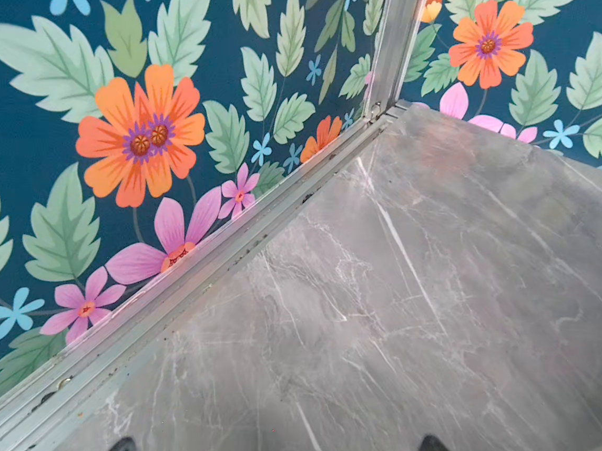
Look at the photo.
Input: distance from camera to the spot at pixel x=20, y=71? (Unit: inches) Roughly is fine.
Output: 7 inches.
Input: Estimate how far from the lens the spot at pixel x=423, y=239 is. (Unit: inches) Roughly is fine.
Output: 12 inches.
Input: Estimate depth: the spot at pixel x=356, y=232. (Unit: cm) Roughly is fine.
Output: 31 centimetres.
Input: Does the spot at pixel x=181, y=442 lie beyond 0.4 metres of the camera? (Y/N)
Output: N.
